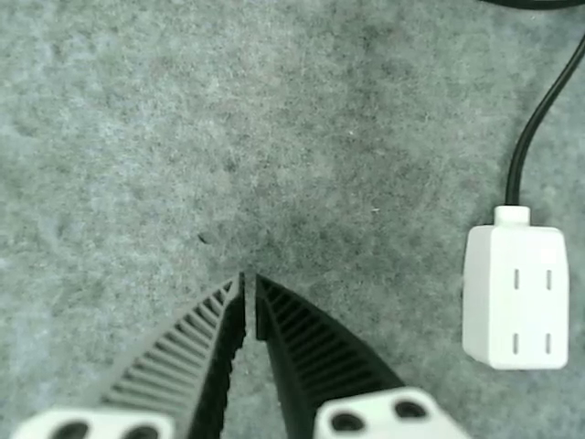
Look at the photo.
* **the white outlet socket at (x=514, y=298) distance to camera:** 5.5 in
* **the surface at (x=42, y=385) depth estimate:** 5.3 in
* **viewer distance to the surface at (x=492, y=252):** 5.6 in
* **the surface at (x=225, y=141) camera depth:** 5.8 in
* **depth of the surface at (x=288, y=116):** 5.9 in
* **depth to the surface at (x=274, y=265):** 5.8 in
